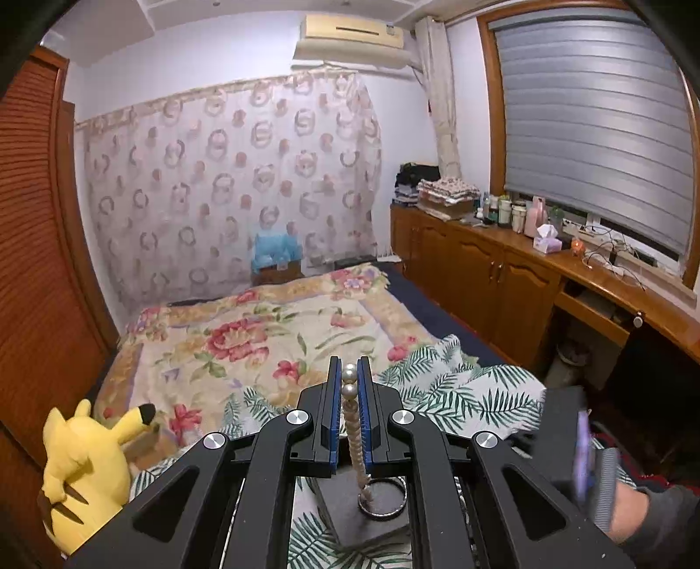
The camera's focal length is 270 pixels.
Q: Checking: how far is the black jewellery box located at column 350, row 525 from my camera right now in m? Return JSON.
A: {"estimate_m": 0.2}
Q: Quick one: the spot at pixel column 195, row 323 nearer the lens than the spot at pixel column 145, row 188? Return JSON.
A: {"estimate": true}
Q: Distance of the black jewellery box located at column 350, row 525 relative to the spot at pixel column 180, row 296 in m? Return JSON.
A: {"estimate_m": 2.1}
Q: What's the camera's distance to the spot at pixel column 420, row 250 in m? Return JSON.
A: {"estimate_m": 1.9}
Q: distance from camera to the spot at pixel column 198, row 173 in m? Return JSON.
A: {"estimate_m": 1.5}
Q: Give me the depth of the spot at pixel column 180, row 296. Answer in m. Return JSON.
A: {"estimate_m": 1.8}
Q: Calculate the distance from the spot at pixel column 420, row 250 to the spot at pixel column 145, row 188. Answer in m. Return JSON.
A: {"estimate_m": 2.1}
